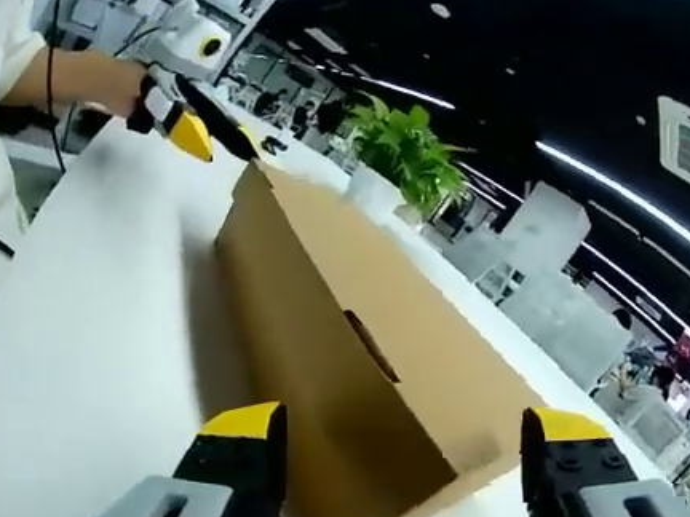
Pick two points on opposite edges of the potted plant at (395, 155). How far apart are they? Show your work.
Actual size ≈ 24.6 cm
Edges: (356, 155), (450, 157)
Size in the image = sqrt((450 - 356)^2 + (157 - 155)^2) = 94 px
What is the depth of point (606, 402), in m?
2.120
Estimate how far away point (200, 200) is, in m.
0.355
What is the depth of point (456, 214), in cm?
494.8
